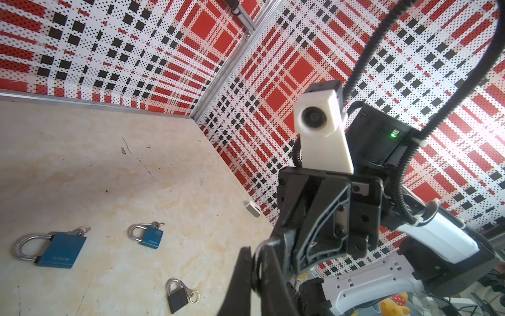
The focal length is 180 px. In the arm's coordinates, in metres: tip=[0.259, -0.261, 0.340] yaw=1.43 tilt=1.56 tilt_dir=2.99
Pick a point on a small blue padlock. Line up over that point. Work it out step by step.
Small blue padlock: at (151, 238)
Where the gripper would land: below the image
Offset right in the image ≈ -0.023 m
Offset up in the image ≈ 0.199 m
Image right, in the arm's axes = (cos(yaw), sin(yaw)) = (cos(1.43), sin(1.43)) = (0.140, 0.990)
Image up, in the arm's axes = (-sin(yaw), cos(yaw)) = (-0.990, 0.140)
Move = offset right × image right + offset up × image up = -0.023 × (0.140, 0.990) + 0.199 × (-0.990, 0.140) = (-0.200, 0.005) m
Target = tip + move = (0.259, -0.261) + (-0.200, 0.005) = (0.059, -0.256) m
Length of the move = √((-0.200)² + 0.005²) = 0.200 m
Already lined up (within 0.02 m)? 0.200 ≥ 0.02, so no
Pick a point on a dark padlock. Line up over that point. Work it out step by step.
Dark padlock: at (177, 297)
Where the gripper would land: below the image
Offset right in the image ≈ 0.073 m
Offset up in the image ≈ 0.127 m
Image right, in the arm's axes = (cos(yaw), sin(yaw)) = (cos(1.43), sin(1.43)) = (0.140, 0.990)
Image up, in the arm's axes = (-sin(yaw), cos(yaw)) = (-0.990, 0.140)
Move = offset right × image right + offset up × image up = 0.073 × (0.140, 0.990) + 0.127 × (-0.990, 0.140) = (-0.116, 0.090) m
Target = tip + move = (0.259, -0.261) + (-0.116, 0.090) = (0.143, -0.171) m
Length of the move = √((-0.116)² + 0.090²) = 0.147 m
Already lined up (within 0.02 m)? 0.147 ≥ 0.02, so no
